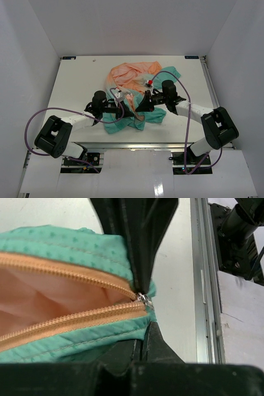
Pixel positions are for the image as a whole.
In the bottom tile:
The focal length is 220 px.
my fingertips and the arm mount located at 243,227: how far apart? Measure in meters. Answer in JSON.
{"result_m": 0.364}

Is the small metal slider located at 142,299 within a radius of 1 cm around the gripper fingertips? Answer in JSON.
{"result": false}

